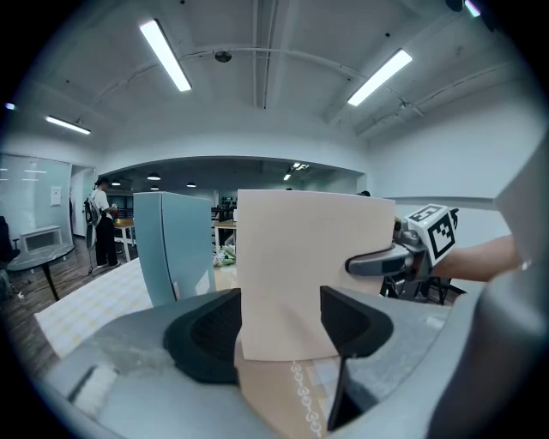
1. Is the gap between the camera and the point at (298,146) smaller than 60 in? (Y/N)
N
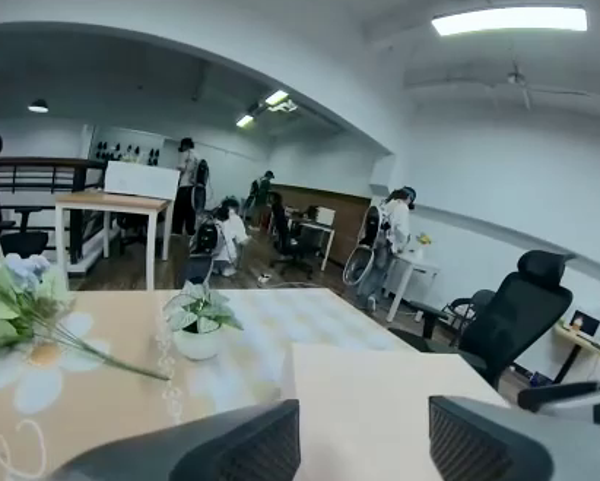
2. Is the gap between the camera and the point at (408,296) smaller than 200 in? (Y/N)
Y
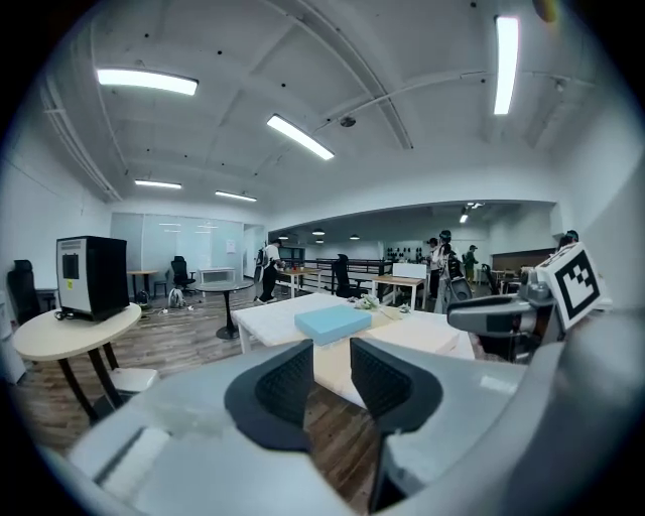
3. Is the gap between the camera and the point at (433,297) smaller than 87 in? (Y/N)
N
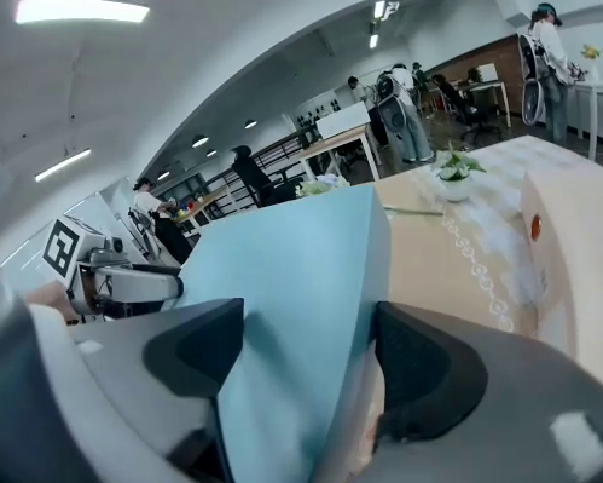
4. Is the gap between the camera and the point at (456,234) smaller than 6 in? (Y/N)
N
